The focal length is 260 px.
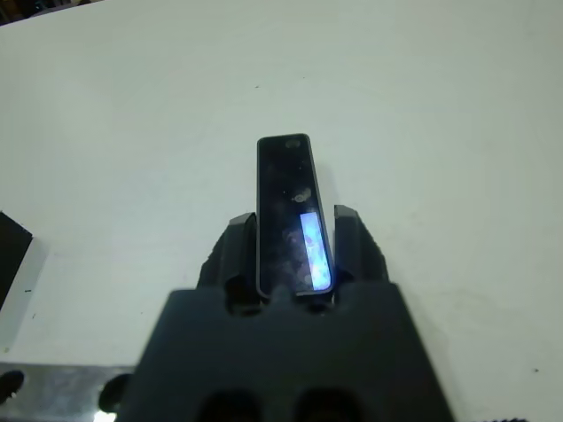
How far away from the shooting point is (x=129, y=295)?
0.112m

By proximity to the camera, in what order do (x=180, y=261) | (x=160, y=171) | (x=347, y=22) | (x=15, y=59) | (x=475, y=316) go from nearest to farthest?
1. (x=475, y=316)
2. (x=180, y=261)
3. (x=160, y=171)
4. (x=347, y=22)
5. (x=15, y=59)

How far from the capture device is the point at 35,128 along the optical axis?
20.8 cm

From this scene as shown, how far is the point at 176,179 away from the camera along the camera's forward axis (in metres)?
0.155

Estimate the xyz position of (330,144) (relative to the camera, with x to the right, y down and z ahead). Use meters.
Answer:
(0.030, -0.040, 0.162)

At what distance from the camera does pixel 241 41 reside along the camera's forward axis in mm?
275

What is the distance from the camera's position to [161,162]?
16.6 centimetres

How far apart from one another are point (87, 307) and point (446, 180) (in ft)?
0.586

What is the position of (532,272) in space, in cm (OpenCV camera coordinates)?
(10.2, 2.5, 10.1)

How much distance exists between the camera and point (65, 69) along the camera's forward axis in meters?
0.275

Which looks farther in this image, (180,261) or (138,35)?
(138,35)

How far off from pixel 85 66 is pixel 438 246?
1.150 ft

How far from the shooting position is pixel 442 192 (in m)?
0.131

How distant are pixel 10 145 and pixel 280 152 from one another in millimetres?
211

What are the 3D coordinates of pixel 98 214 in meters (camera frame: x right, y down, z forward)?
(-0.097, 0.002, 0.144)

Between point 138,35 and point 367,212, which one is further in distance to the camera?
point 138,35

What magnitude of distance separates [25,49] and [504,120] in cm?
52.0

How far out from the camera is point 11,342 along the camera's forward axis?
0.335 ft

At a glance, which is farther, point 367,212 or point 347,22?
point 347,22

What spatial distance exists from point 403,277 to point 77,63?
0.363 meters

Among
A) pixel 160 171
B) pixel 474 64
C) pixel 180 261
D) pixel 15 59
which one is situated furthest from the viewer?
pixel 15 59

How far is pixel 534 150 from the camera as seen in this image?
0.144m

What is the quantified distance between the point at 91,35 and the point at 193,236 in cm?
35.6
